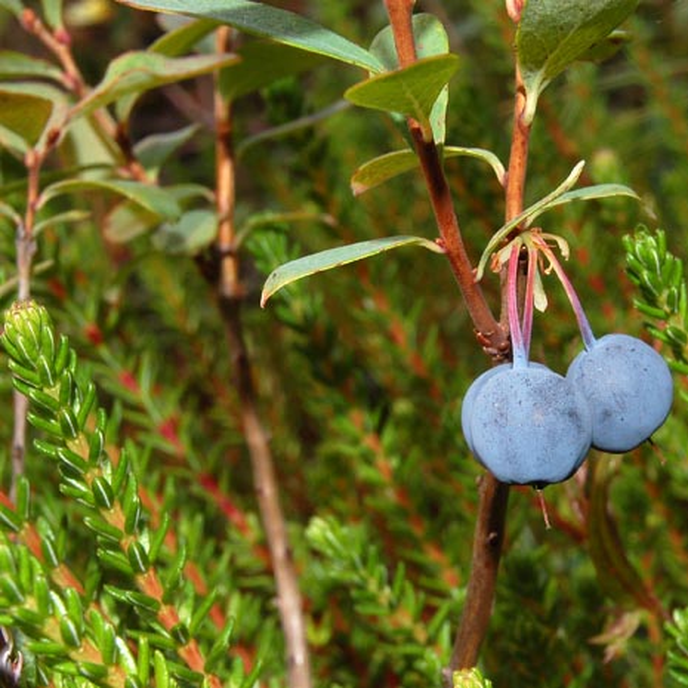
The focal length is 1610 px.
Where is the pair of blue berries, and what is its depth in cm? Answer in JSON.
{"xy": [565, 410], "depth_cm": 10.8}
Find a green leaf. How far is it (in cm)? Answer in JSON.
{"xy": [336, 261], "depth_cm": 11.1}
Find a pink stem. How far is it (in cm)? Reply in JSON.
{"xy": [514, 309], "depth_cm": 11.1}
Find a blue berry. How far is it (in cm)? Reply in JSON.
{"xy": [525, 425], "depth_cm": 10.7}
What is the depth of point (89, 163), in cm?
17.0
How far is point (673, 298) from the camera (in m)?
0.130
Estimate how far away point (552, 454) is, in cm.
10.8
